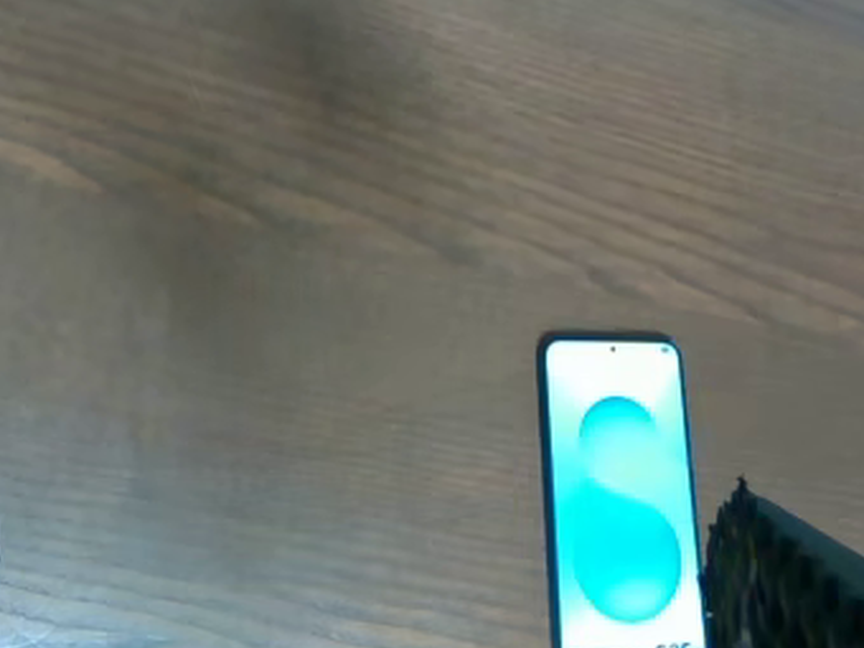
(1) Measure how far the phone is from the gripper's fingertips.
A) 15cm
B) 33cm
C) 70cm
Solution: B
